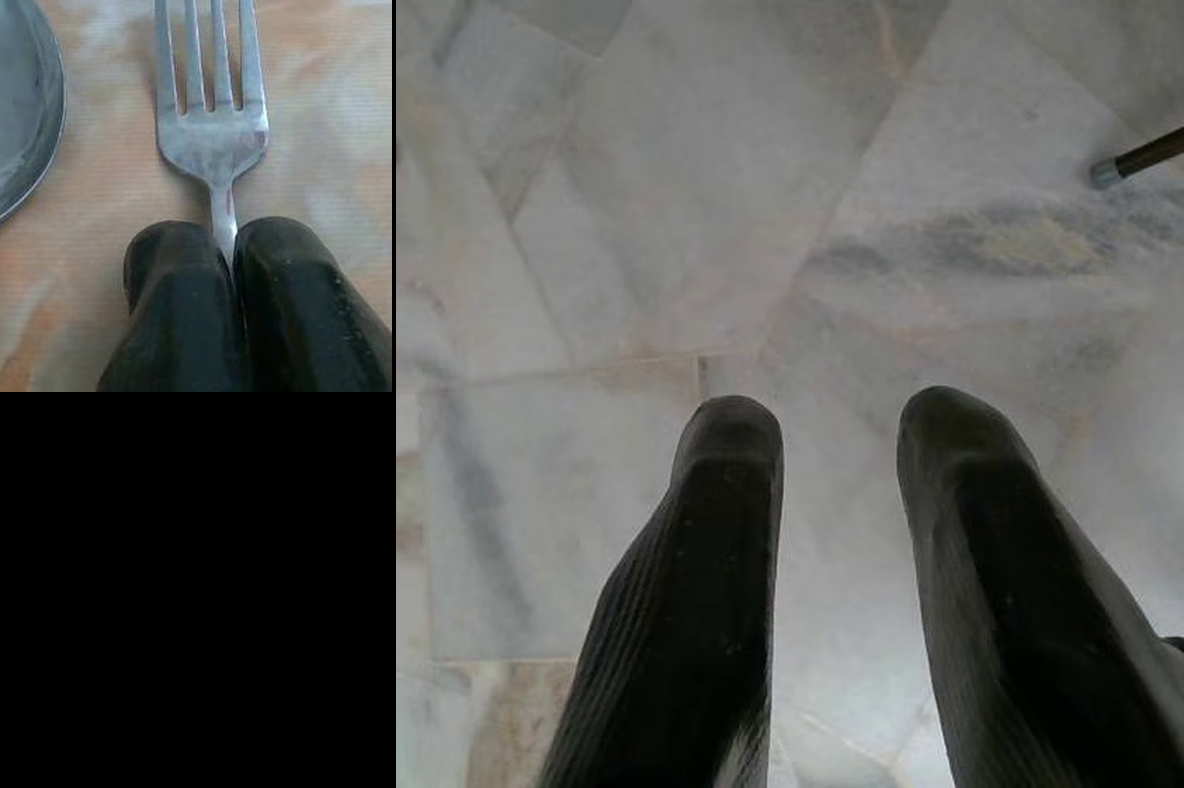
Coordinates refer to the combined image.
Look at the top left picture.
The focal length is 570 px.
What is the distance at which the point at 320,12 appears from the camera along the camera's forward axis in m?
0.144

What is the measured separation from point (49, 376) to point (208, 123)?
61 millimetres

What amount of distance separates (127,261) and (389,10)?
8.9 centimetres

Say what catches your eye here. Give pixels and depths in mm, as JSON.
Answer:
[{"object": "steel fork", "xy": [211, 142], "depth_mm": 120}]

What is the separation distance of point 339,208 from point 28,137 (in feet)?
0.205

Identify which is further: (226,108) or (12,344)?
(226,108)

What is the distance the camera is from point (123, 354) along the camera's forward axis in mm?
75

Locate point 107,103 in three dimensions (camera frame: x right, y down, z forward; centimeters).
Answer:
(-2.0, -2.1, 13.0)

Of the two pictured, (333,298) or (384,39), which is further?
(384,39)

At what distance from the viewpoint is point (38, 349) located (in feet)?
0.322

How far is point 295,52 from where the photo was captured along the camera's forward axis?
136 millimetres

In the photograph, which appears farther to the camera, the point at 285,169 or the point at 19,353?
the point at 285,169

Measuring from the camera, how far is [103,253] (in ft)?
0.356

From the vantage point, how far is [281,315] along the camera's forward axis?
0.075 m

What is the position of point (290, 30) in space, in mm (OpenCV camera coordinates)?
(22, -39, 141)

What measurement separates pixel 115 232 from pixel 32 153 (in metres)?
0.023

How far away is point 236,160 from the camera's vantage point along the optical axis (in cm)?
11.7

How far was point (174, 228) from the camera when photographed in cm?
10.7
